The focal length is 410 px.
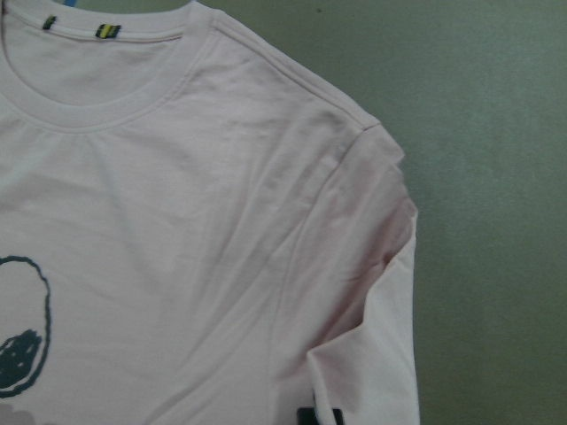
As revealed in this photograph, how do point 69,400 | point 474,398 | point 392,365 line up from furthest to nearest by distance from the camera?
point 69,400 → point 474,398 → point 392,365

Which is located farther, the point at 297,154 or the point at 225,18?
the point at 225,18

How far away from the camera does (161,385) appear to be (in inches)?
8.78

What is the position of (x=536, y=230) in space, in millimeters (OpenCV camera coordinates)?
(132, 10, 214)

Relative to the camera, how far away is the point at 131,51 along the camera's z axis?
285 millimetres

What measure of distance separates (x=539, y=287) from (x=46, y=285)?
0.28 metres

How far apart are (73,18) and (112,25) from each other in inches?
1.38

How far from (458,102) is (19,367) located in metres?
0.30

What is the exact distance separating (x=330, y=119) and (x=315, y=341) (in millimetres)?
128

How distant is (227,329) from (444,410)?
0.12m

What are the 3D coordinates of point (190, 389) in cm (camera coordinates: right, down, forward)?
(-5.1, 9.6, 22.0)

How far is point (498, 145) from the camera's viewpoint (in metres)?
0.23

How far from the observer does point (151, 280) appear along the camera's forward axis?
24.0 centimetres

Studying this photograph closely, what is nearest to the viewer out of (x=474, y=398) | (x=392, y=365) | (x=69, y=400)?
(x=392, y=365)

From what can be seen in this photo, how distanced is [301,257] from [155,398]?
0.361ft

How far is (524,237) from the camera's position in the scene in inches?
8.43

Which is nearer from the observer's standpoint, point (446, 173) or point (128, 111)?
point (446, 173)

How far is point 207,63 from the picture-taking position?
0.891ft

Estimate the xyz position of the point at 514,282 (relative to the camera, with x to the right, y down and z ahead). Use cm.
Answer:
(11.8, 3.7, 20.9)

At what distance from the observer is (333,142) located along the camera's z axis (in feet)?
0.79

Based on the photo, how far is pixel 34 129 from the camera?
11.07 inches

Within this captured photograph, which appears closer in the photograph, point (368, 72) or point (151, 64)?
point (368, 72)

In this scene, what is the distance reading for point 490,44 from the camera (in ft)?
0.80
